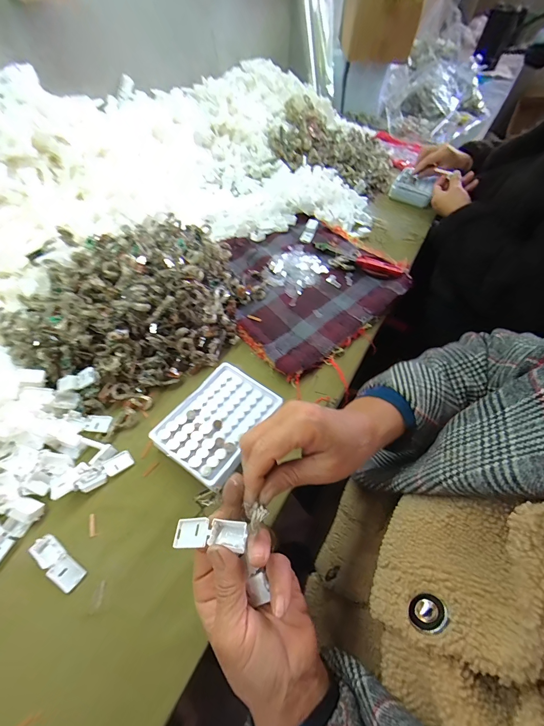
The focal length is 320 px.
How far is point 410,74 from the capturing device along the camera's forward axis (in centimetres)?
132.3

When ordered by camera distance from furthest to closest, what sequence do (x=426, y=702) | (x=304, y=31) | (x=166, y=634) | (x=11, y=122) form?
(x=304, y=31) → (x=11, y=122) → (x=166, y=634) → (x=426, y=702)

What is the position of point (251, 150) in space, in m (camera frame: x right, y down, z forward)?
(-0.054, -0.552, 0.838)

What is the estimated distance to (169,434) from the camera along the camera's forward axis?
35.7cm

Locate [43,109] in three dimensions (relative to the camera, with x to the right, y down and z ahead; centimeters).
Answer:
(-36.3, -40.2, 51.2)

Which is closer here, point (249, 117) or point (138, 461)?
point (138, 461)

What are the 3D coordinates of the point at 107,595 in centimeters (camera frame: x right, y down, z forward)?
(-15.0, 21.2, 29.4)

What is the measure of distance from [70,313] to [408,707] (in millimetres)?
465

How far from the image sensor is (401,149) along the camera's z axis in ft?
3.355

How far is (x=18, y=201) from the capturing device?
48.4cm

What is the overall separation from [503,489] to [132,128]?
0.774m

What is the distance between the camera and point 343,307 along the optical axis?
1.730 ft

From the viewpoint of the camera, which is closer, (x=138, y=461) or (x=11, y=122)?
(x=138, y=461)

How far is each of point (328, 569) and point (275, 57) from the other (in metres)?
1.416

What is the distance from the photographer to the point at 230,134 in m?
0.833

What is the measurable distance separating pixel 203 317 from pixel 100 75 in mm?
548

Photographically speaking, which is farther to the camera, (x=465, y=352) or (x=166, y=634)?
(x=465, y=352)

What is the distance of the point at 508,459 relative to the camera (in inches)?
7.85

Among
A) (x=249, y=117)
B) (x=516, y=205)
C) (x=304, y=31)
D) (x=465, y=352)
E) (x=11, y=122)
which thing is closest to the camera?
(x=465, y=352)

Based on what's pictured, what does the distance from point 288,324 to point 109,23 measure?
0.637 metres

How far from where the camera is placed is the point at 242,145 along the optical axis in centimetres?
83.0

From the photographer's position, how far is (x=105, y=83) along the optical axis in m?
0.615

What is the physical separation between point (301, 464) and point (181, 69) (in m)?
0.968
